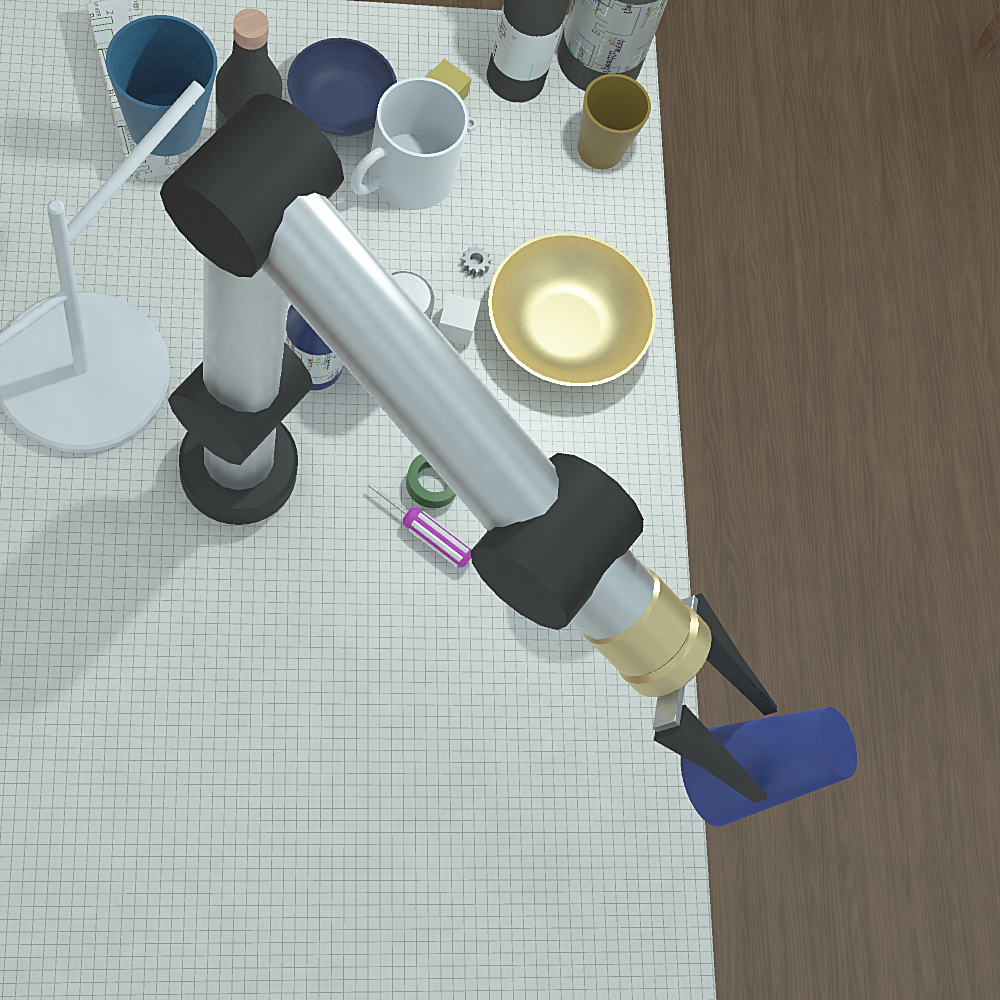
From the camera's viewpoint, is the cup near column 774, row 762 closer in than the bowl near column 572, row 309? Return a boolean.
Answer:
True
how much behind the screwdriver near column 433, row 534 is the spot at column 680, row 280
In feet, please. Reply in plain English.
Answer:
by 2.8 ft
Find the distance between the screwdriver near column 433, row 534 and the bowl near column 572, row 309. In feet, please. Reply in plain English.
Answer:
Close to 0.9 ft.
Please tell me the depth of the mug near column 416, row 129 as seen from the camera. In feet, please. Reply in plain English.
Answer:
5.9 ft or so.
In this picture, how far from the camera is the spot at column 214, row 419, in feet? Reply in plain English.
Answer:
Around 4.7 ft.
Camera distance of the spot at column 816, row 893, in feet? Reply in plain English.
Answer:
Estimated at 7.4 ft.
